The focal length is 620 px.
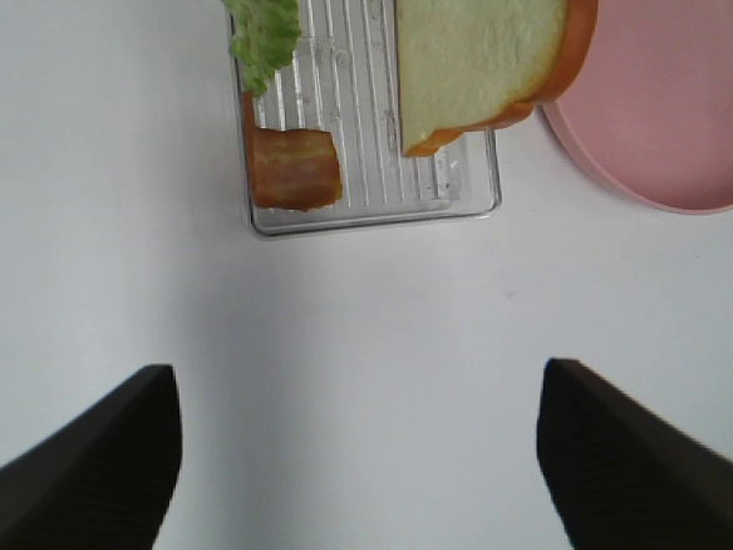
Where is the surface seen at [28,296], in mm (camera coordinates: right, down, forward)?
(-168, 11, 309)

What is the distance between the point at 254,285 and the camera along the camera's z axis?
1.114 feet

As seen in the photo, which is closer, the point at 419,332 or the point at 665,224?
the point at 419,332

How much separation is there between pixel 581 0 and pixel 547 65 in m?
0.027

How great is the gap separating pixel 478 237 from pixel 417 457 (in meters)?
0.134

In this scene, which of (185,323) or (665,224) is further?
(665,224)

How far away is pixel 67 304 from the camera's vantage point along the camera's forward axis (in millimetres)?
314

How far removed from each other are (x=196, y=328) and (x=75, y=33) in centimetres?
16.5

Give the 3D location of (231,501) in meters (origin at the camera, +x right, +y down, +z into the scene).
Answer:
(-0.072, 0.120, 0.337)

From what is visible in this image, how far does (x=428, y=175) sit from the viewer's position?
36.8 centimetres

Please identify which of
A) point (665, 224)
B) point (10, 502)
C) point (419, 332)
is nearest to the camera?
point (10, 502)

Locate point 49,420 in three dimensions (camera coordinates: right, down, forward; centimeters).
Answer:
(-15.7, 7.2, 31.2)

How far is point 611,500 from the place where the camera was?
95 millimetres

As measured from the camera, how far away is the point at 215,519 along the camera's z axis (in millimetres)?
335

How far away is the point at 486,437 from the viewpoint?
37.9cm

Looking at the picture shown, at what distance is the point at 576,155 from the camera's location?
0.374 meters

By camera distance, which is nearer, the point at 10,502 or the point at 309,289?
the point at 10,502

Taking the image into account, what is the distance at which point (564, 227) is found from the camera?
0.393m

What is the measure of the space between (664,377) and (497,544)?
0.501ft

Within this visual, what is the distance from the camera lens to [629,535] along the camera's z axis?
90 mm

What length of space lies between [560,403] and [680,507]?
0.036m

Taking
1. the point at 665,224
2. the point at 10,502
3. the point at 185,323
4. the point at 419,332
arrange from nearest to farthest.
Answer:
the point at 10,502 → the point at 185,323 → the point at 419,332 → the point at 665,224

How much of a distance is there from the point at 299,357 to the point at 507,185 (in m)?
0.165
